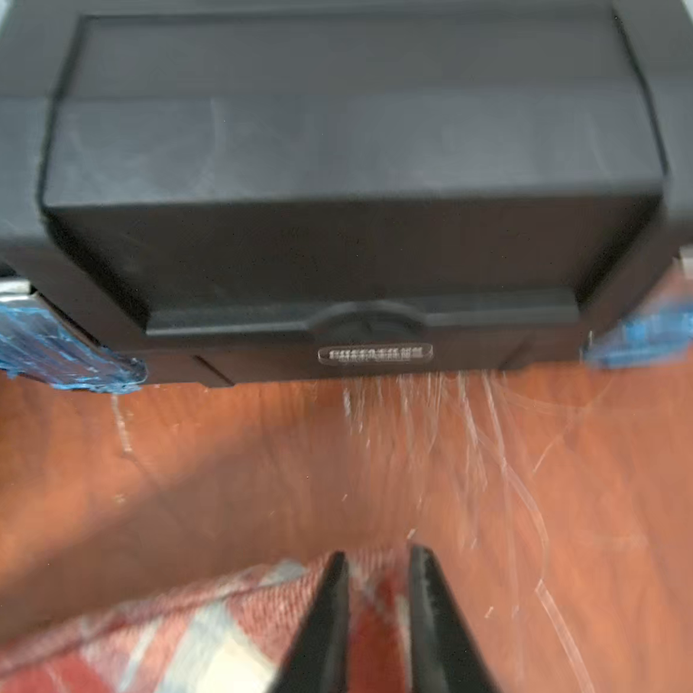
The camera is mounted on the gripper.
Prompt: How big is the gap between the gripper tips and the black toolbox at (352,185)?
A) 9.0 cm
B) 19.5 cm
Response: A)

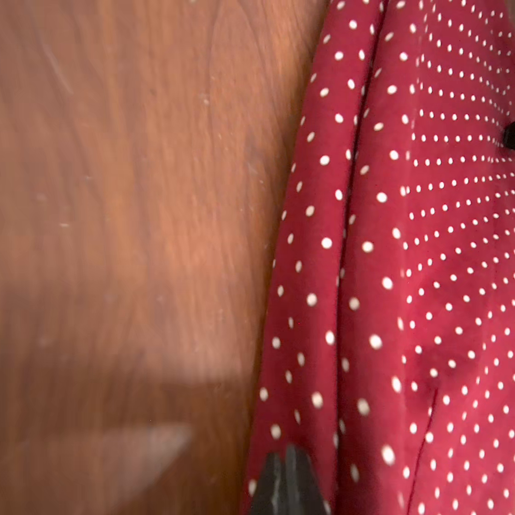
Prompt: How big is the gap between the gripper tips and the folded hem at (312,287)?
A) 4.9 cm
B) 1.2 cm
C) 9.8 cm
D) 2.5 cm
Response: A)

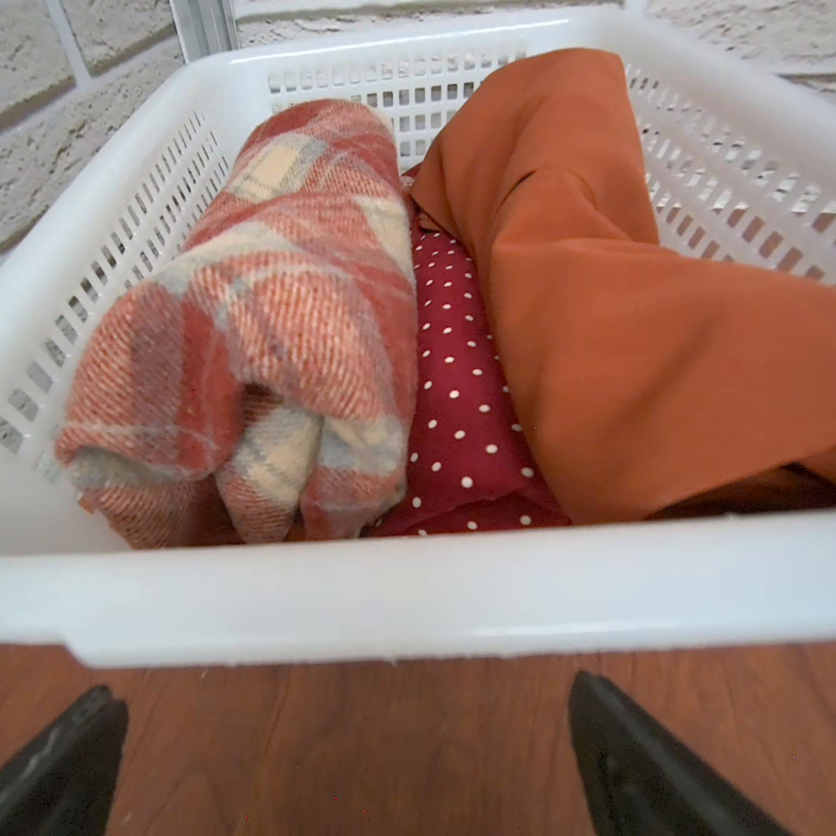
Prompt: How big is the gap between the gripper tips and the white basket at (346,601)?
A) 3.8 cm
B) 5.9 cm
C) 2.5 cm
D) 9.0 cm
Response: C)

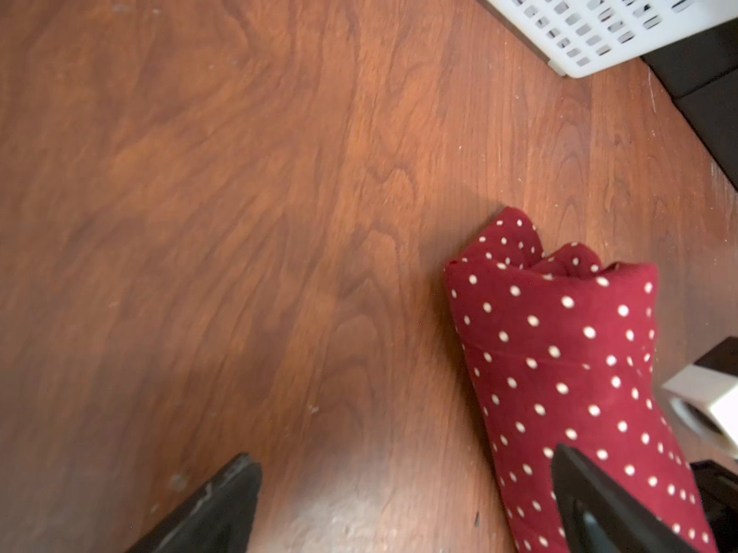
Prompt: How big is the gap between the gripper tips and the roll at (557,359)?
A) 6.4 cm
B) 3.8 cm
Response: A)

